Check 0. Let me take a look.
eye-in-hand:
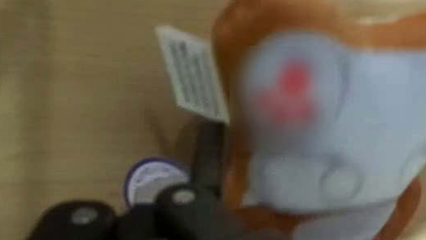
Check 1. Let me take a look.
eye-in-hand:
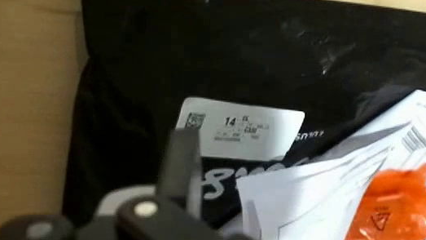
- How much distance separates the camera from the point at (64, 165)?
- 43.4 centimetres
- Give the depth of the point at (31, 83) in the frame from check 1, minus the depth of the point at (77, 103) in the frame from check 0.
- 16.3 centimetres
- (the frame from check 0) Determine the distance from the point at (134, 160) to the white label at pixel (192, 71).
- 4.8 centimetres
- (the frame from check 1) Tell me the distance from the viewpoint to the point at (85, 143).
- 40.7 centimetres
